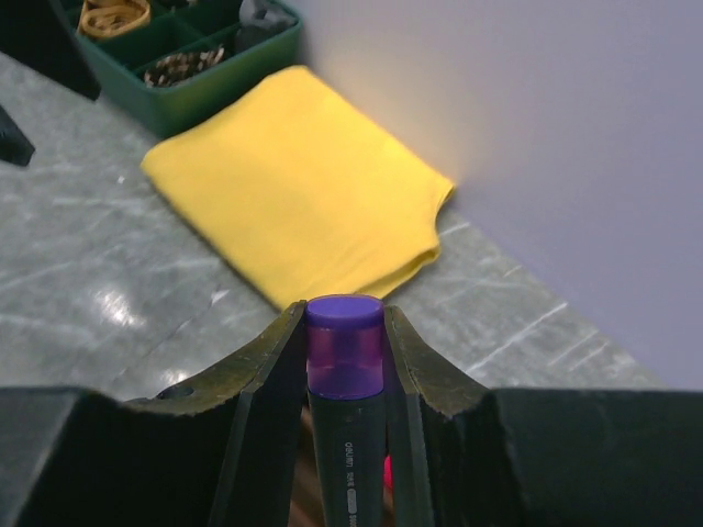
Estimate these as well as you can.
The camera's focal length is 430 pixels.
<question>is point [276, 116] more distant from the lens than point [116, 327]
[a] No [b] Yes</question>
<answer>b</answer>
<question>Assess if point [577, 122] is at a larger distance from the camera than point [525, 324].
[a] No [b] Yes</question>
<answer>a</answer>
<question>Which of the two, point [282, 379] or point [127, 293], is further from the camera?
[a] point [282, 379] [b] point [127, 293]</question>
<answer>b</answer>
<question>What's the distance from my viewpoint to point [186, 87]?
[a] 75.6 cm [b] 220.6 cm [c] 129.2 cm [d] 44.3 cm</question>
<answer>d</answer>
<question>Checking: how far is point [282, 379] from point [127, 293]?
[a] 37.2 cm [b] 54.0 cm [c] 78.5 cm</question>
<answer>a</answer>
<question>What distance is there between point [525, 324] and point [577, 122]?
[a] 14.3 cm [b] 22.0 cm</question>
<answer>b</answer>
